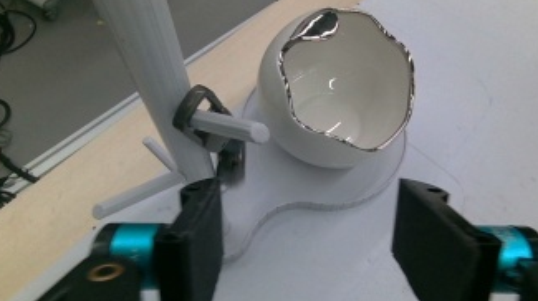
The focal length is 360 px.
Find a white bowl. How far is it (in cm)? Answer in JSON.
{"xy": [336, 65], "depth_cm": 33.6}
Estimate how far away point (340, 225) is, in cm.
33.4
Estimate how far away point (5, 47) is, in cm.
122.0
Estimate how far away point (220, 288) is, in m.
0.306
